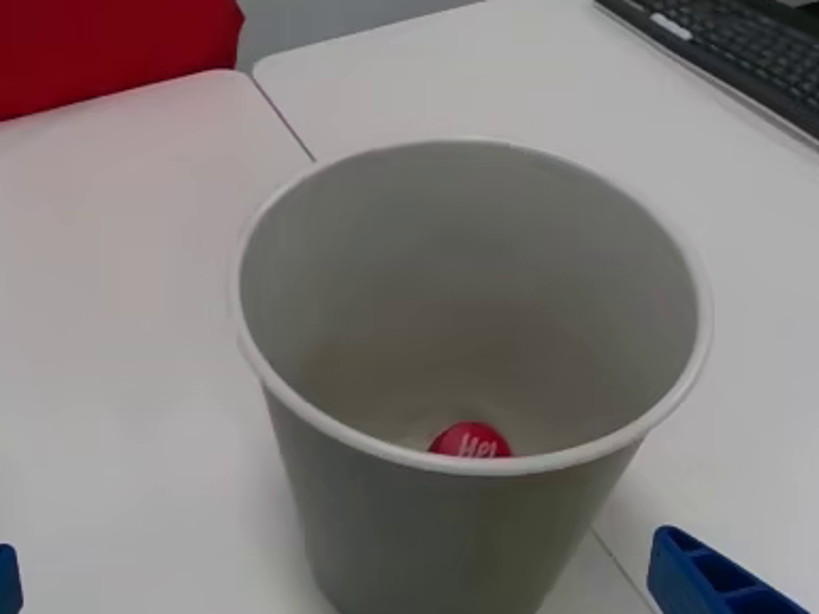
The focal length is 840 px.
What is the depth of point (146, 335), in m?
0.649
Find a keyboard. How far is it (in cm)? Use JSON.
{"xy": [745, 52], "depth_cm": 89.5}
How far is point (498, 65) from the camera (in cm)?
92.0
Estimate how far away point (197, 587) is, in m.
0.506
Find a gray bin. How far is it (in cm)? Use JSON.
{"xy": [466, 555], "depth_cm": 36.0}
